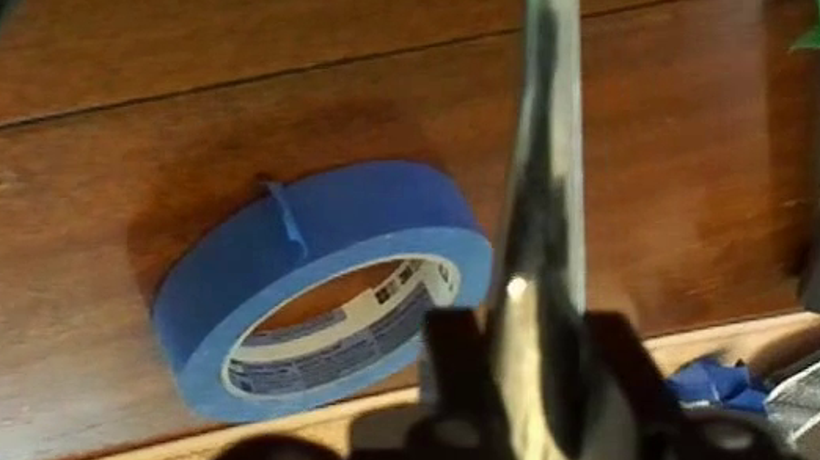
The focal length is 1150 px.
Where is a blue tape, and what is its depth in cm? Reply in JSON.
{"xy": [362, 215], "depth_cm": 32.4}
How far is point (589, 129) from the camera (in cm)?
38.0
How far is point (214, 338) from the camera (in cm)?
33.0
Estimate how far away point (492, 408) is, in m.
0.136
